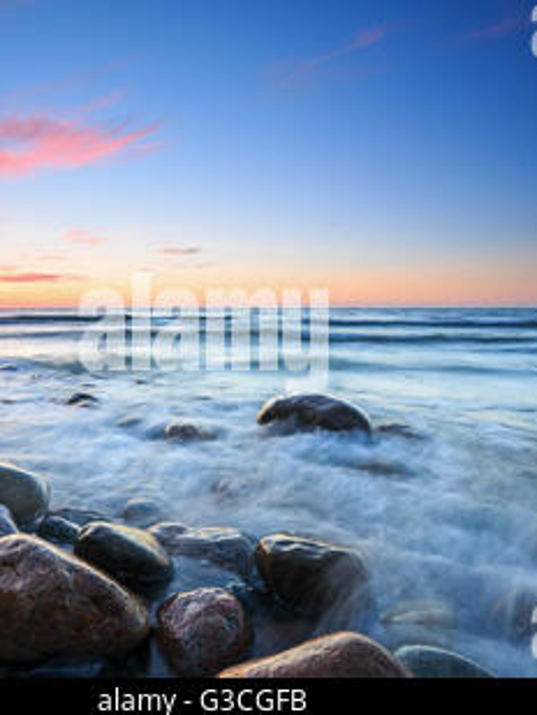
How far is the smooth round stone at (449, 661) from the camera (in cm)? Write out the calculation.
Endpoints: (394, 651), (492, 677)
Real span ≈ 34.5 cm
Span in pixels = √((492 - 394)² + (677 - 651)²) = 101 px
Focal length ≈ 510 px
Distance = focal length × real span / span in pixels = 510 × 34.5 / 101 = 174.2 cm
